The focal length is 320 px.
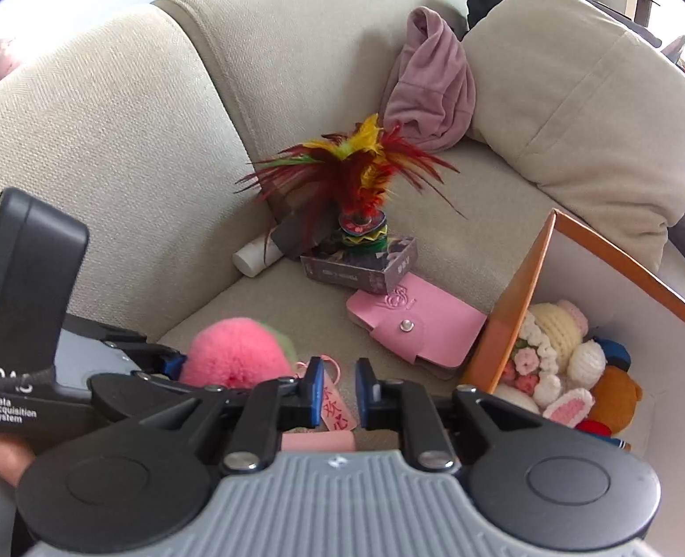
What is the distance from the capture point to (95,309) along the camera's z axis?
228 millimetres

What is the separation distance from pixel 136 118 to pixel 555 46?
0.514 meters

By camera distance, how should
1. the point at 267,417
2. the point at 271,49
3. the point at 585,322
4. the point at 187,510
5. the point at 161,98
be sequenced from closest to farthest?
the point at 187,510 → the point at 267,417 → the point at 585,322 → the point at 161,98 → the point at 271,49

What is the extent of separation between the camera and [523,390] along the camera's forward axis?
0.555ft

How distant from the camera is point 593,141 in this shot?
0.293m

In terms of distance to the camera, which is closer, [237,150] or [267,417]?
[267,417]

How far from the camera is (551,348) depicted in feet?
0.551

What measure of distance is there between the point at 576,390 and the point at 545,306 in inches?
2.29

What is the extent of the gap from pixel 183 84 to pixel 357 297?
0.798ft

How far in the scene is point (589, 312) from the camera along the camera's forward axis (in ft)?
0.638

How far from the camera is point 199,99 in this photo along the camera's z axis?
0.244 metres

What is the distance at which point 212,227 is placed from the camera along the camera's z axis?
29.6 centimetres

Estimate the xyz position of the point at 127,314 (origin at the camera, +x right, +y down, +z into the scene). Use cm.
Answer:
(-19.6, 3.2, 25.5)

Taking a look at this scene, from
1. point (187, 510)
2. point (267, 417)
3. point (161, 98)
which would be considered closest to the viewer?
point (187, 510)

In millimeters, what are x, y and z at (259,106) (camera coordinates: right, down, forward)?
(-81, -169, 286)

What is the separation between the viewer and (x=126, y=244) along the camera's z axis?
235mm

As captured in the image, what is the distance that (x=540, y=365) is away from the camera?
0.168m

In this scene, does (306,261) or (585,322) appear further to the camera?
(306,261)

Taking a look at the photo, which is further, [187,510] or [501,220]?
[501,220]

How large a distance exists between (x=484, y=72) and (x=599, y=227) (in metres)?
0.249

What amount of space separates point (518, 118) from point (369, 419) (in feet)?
1.342

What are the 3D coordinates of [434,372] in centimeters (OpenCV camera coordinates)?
(6.9, 7.0, 23.5)
